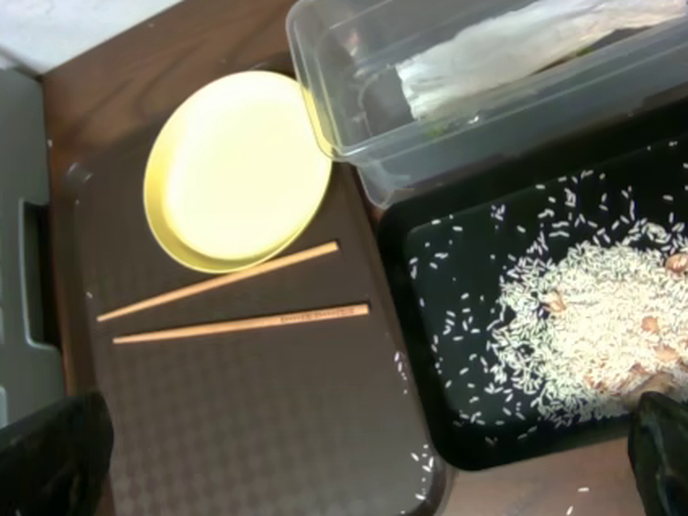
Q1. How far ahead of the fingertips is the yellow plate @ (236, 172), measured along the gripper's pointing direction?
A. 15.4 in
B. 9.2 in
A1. A

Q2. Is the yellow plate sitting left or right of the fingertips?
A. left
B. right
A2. A

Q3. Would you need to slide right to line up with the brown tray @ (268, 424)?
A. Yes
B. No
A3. B

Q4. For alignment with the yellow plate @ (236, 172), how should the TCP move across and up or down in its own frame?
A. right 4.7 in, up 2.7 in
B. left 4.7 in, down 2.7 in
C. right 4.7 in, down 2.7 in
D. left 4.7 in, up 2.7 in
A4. B

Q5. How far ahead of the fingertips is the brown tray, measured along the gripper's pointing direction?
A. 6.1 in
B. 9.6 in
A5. B

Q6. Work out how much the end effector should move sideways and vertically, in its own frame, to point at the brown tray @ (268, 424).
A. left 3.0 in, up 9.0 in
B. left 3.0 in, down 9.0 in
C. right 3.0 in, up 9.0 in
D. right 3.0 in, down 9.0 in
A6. B

